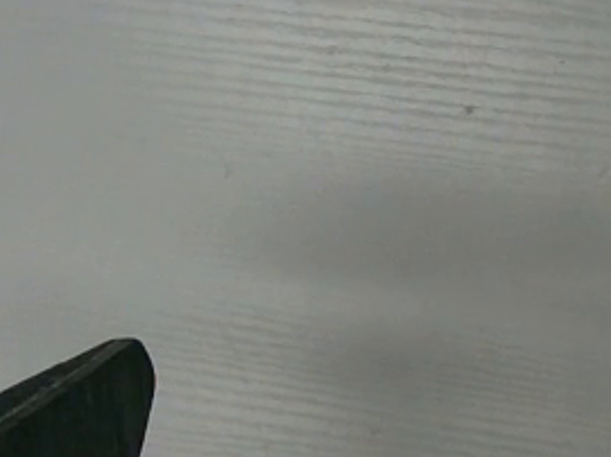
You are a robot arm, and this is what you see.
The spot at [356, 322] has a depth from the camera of 10.8 inches.
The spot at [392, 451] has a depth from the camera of 10.9 inches.
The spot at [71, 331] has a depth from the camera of 11.3 inches.
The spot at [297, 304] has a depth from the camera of 10.9 inches.
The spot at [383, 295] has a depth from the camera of 10.8 inches.
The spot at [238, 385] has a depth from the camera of 11.1 inches.
